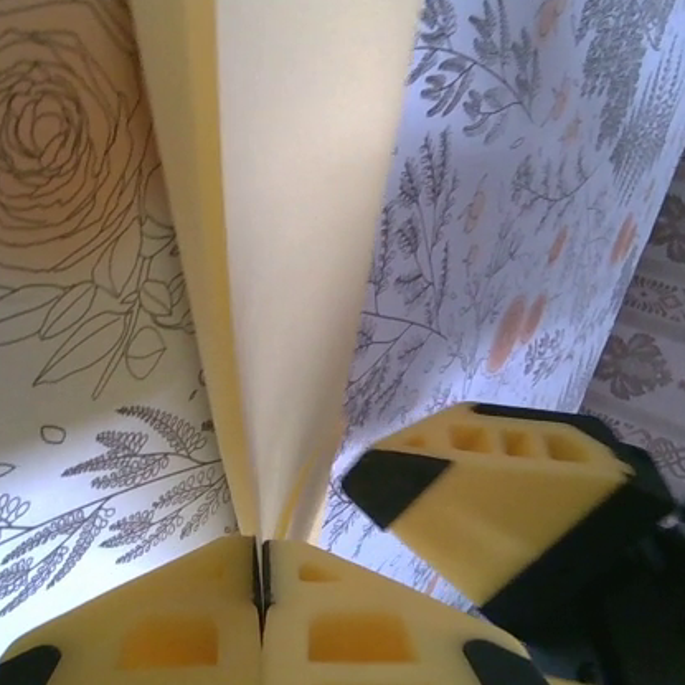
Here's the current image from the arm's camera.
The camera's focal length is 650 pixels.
Prompt: Depth estimate for the paper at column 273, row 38, please.
(A) 47 millimeters (B) 99 millimeters
Response: (B) 99 millimeters

Prompt: Compute the lateral displacement of the paper from the center of the fingertips.
Response: 2 millimeters to the right

Prompt: For alignment with the paper, how much vertical motion in the tool frame does the gripper need?
(A) 70 millimeters up (B) 70 millimeters down
Response: (A) 70 millimeters up

